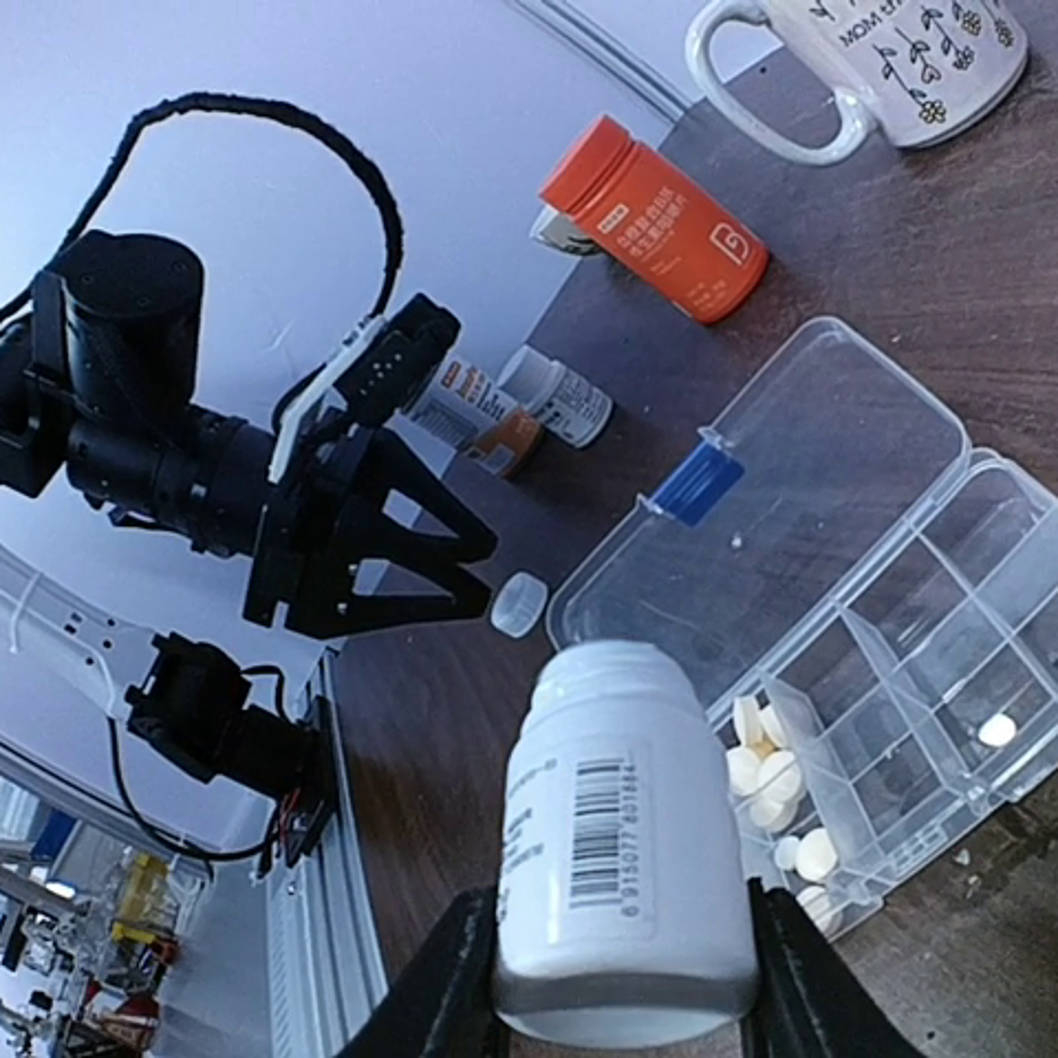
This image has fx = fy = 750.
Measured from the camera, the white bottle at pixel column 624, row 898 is 72 mm away.
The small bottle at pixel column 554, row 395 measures 32 mm across.
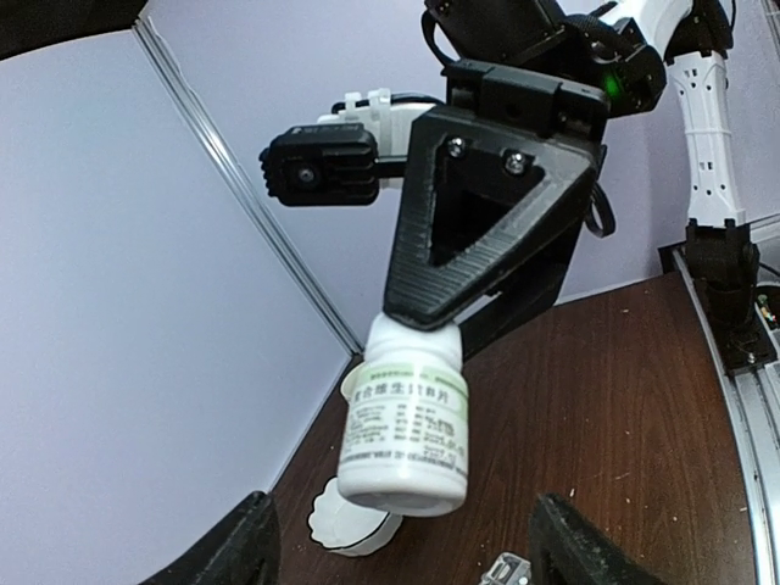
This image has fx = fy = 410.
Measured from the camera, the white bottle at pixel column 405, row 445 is 81 mm away.
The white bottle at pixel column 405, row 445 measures 27 mm across.
